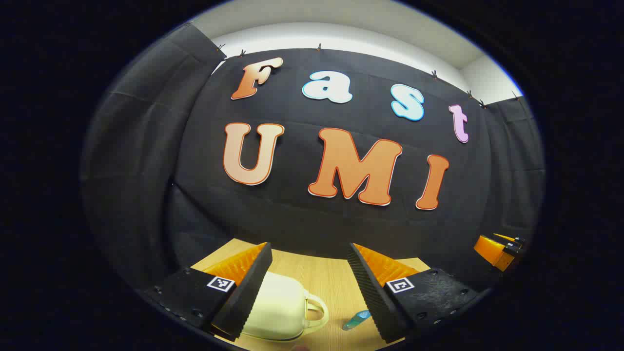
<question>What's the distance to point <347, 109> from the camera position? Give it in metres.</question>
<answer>0.562 m</answer>
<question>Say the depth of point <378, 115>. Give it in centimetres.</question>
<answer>54.8 cm</answer>
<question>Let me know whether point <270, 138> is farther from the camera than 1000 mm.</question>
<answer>no</answer>
